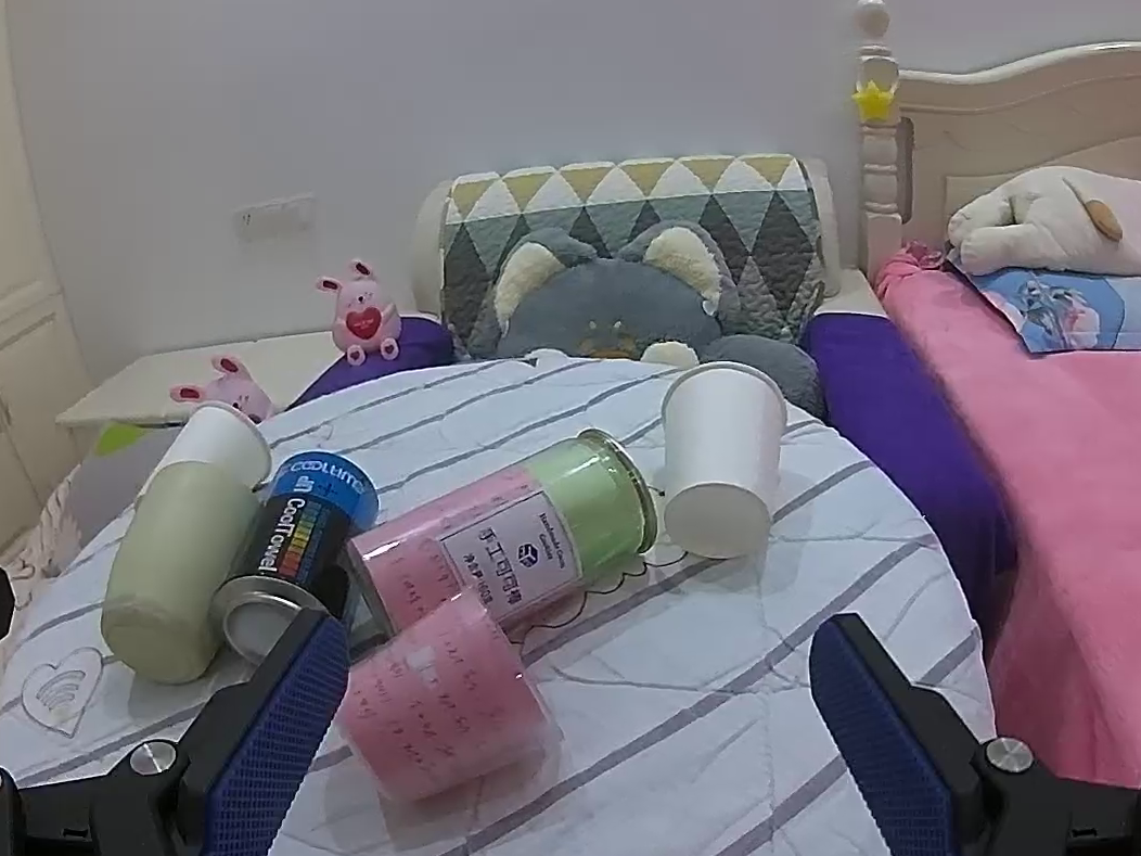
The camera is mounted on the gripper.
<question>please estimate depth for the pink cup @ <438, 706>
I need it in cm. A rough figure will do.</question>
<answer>About 21 centimetres.</answer>
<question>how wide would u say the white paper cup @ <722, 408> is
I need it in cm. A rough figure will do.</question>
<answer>6 centimetres wide.</answer>
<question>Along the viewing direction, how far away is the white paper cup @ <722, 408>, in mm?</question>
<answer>About 330 millimetres.</answer>
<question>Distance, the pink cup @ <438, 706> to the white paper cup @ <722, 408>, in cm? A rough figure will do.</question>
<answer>Straight line: 20 centimetres.</answer>
